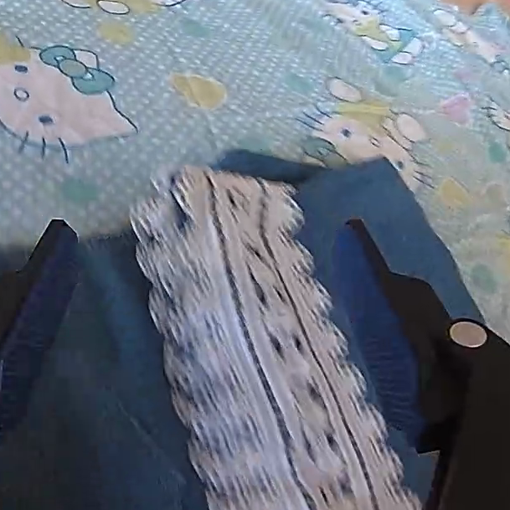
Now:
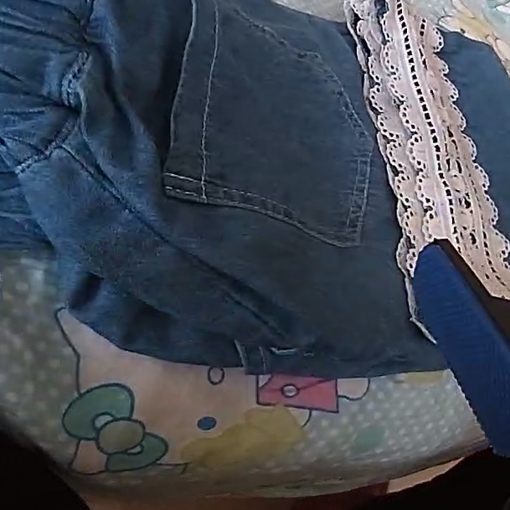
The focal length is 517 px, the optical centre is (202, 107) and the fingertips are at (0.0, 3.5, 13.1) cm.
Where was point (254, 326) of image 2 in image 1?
out of view
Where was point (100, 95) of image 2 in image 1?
out of view
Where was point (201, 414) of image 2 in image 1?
out of view
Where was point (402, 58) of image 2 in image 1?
[223, 300]
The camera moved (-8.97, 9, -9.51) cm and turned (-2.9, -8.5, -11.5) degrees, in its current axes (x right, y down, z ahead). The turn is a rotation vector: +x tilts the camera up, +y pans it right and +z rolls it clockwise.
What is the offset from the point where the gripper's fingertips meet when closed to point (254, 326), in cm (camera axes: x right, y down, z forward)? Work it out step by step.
In image 1: out of view, so can't triangulate
Depth ≈ 14.9 cm
Right of the camera ≈ 1.6 cm
Down from the camera ≈ 6.8 cm
Offset = (right, down, depth) - fingertips = (1.6, 6.8, 14.9) - (0.0, 3.5, 13.1) = (1.6, 3.3, 1.8) cm
Between the fingers? no
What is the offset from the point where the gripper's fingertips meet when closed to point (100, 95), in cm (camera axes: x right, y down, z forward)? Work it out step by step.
In image 1: out of view, so can't triangulate
Depth ≈ 13.8 cm
Right of the camera = (x - centre x) · depth / focal length = (100 - 202) · 13.8 / 517 = -2.7 cm
Down from the camera = (y - centre y) · depth / focal length = (95 - 107) · 13.8 / 517 = -0.3 cm
Offset = (right, down, depth) - fingertips = (-2.7, -0.3, 13.8) - (0.0, 3.5, 13.1) = (-2.7, -3.8, 0.7) cm
Between the fingers? no
